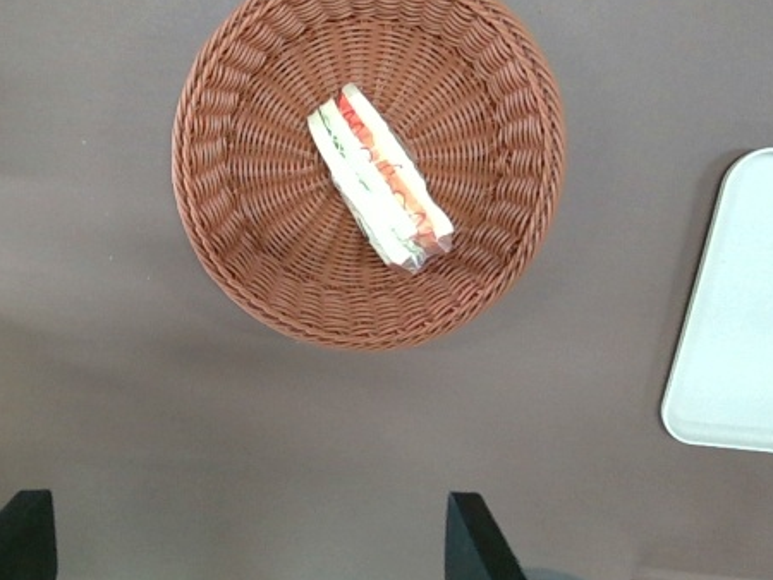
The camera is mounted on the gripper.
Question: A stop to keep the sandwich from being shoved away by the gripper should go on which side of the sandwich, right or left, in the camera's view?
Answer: right

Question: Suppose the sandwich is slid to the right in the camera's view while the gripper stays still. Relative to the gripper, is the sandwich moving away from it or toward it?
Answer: away from it

